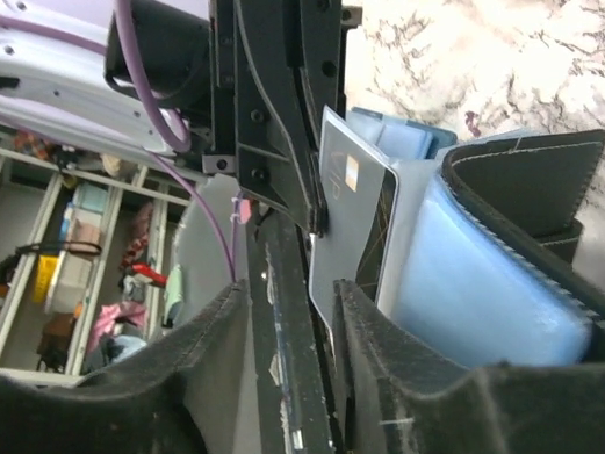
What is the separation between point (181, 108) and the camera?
12.04 inches

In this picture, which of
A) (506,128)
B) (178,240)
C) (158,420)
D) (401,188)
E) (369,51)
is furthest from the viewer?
(178,240)

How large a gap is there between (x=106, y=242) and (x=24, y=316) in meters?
0.537

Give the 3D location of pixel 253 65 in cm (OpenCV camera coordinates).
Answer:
(-2.2, -7.3, 20.7)

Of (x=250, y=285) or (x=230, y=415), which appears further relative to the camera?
(x=250, y=285)

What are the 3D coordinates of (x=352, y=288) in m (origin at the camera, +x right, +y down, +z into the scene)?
(0.015, 0.018, 0.133)

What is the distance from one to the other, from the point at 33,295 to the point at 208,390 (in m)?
2.556

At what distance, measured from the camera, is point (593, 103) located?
22.6cm

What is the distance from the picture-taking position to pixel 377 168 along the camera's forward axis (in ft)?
0.469

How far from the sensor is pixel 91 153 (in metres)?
2.679

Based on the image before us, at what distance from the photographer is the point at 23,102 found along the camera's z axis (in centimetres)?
79.2

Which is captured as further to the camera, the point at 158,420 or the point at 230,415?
the point at 230,415

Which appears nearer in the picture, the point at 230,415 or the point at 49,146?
the point at 230,415

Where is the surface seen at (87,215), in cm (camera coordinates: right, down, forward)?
(-123.1, -6.7, 262.2)

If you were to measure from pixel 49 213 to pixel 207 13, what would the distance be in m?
2.147

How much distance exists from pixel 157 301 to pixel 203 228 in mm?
1634

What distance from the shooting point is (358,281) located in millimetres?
165

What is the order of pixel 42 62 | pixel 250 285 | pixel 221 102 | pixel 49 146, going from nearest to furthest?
pixel 221 102
pixel 42 62
pixel 250 285
pixel 49 146

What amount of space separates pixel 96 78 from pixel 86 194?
2645mm

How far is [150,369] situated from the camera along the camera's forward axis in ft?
0.259

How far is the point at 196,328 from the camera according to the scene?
10.3 cm

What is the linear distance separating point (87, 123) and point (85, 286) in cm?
165.3

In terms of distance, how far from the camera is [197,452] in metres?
0.084
